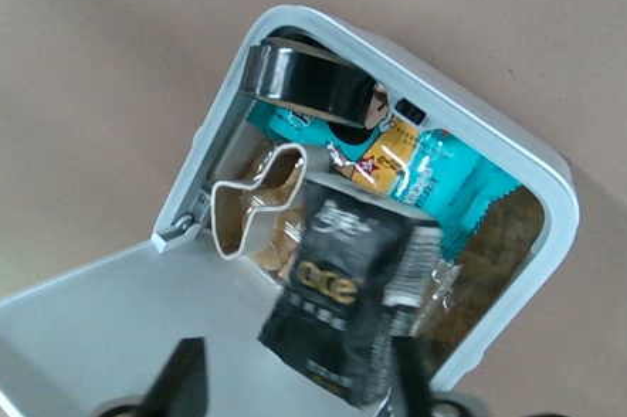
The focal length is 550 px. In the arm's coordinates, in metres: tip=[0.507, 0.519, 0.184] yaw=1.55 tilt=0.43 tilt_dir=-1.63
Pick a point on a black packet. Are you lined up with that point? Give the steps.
Black packet: pixel (368, 253)
Going straight down, the gripper lands at: (344, 318)
Offset right in the image ≈ 0.009 m
Offset up in the image ≈ 0.026 m
Image right, in the arm's axes = (cos(yaw), sin(yaw)) = (cos(1.55), sin(1.55)) = (0.021, 1.000)
Image up, in the arm's axes = (-sin(yaw), cos(yaw)) = (-1.000, 0.021)
Move = offset right * image right + offset up * image up = 0.009 * (0.021, 1.000) + 0.026 * (-1.000, 0.021) = (-0.026, 0.010) m
New position = tip + move = (0.507, 0.519) + (-0.026, 0.010) = (0.481, 0.529) m
Distance to move = sqrt((-0.026)^2 + 0.010^2) = 0.028 m
Lined up (within 0.02 m)? 0.028 >= 0.02, so no
